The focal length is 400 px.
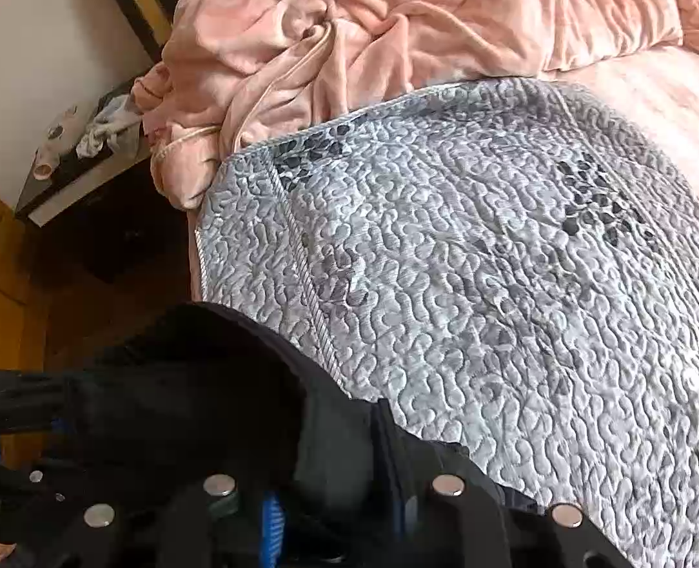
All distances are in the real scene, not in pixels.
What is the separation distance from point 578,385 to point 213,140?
0.583 metres

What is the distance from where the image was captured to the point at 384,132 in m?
0.585

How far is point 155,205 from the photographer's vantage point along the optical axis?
40.83 inches

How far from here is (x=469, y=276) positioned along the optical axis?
17.70 inches

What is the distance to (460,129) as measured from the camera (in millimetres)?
568

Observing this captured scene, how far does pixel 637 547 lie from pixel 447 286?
37.5cm

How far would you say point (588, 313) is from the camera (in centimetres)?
39.7

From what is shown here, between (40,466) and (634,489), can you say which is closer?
(40,466)

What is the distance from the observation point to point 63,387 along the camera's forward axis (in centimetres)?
17.4

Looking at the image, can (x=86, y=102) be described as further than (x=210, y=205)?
Yes

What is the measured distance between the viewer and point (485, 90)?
53.7 cm

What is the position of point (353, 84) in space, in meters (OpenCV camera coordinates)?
(0.007, -0.284, 0.515)

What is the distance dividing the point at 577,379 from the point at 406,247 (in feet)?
0.831

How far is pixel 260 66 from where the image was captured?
1.678 ft

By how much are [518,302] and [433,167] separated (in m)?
0.228

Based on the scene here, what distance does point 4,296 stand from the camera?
3.346 feet

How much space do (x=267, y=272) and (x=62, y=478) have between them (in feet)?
1.373

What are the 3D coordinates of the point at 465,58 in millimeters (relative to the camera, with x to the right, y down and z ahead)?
(173, -336, 504)

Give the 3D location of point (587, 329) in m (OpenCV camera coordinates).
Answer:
(0.270, 0.046, 0.389)

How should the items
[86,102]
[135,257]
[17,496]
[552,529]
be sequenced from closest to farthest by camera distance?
[552,529] → [17,496] → [86,102] → [135,257]

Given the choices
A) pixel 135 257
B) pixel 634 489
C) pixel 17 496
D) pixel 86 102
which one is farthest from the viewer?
pixel 135 257

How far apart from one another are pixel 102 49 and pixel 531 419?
1364 millimetres

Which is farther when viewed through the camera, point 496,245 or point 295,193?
point 295,193
